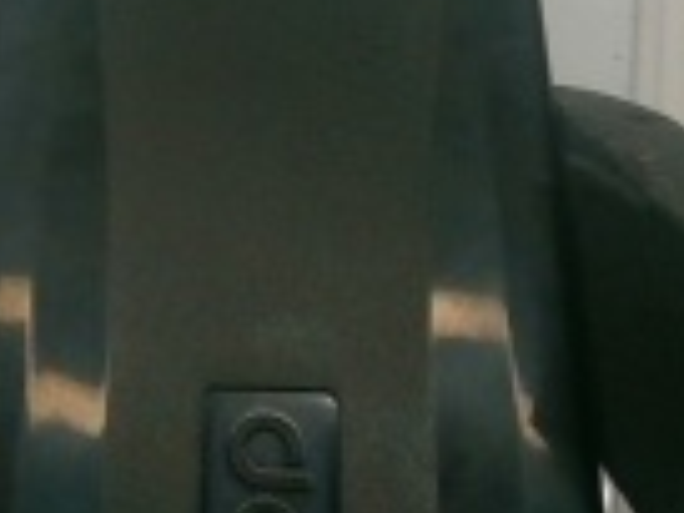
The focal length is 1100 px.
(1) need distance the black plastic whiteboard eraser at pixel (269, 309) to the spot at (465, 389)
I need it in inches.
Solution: 0.6 inches.
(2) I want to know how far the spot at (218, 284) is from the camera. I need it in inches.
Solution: 3.2 inches.
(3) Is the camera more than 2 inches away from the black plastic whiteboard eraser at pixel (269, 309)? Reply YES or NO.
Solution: YES.
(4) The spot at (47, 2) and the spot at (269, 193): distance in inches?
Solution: 1.0 inches.
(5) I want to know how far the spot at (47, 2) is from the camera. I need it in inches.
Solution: 3.6 inches.
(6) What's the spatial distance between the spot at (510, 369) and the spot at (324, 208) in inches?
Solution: 0.7 inches.
